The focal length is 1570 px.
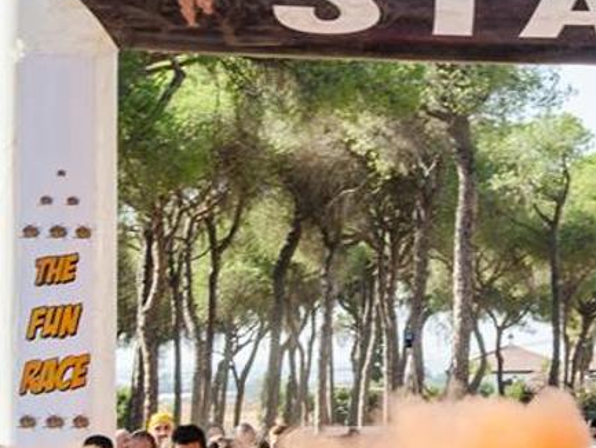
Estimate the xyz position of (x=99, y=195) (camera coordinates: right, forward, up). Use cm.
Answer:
(-145, 1155, 21)

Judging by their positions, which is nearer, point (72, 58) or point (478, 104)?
point (72, 58)

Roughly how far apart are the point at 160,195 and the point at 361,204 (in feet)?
33.4

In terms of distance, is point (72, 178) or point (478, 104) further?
point (478, 104)

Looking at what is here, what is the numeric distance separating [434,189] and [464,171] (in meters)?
4.89

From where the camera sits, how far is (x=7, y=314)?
11.2 m

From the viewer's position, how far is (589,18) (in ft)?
39.2

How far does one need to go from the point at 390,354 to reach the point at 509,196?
6.38 m

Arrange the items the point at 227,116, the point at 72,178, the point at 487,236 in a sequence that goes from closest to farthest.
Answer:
the point at 72,178 < the point at 227,116 < the point at 487,236

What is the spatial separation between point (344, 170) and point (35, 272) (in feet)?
90.7

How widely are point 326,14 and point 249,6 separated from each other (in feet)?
1.88

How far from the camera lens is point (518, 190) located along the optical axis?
4542 centimetres

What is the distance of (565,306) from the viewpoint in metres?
51.3

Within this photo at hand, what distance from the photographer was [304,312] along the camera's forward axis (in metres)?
52.8

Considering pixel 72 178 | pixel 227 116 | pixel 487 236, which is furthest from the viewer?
pixel 487 236

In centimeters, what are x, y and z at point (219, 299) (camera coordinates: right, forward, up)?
(-262, 5243, -253)

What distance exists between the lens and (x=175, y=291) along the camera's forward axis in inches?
1436

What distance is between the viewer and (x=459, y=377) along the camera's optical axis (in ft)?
104

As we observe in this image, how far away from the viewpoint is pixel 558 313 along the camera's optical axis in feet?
144

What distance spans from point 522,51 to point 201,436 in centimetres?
450

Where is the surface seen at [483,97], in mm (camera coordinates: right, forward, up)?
(4140, 35015, 2813)

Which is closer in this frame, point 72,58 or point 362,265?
point 72,58

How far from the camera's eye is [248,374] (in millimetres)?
56211
